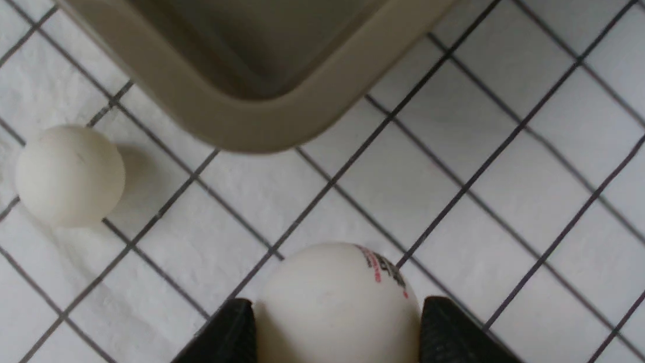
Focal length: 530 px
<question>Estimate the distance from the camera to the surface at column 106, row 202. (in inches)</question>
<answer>8.5 inches</answer>
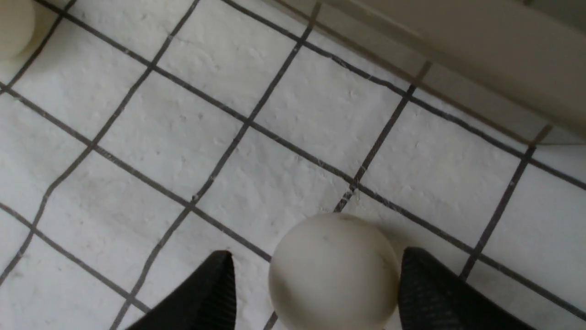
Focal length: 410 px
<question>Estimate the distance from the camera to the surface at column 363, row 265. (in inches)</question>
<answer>4.5 inches</answer>
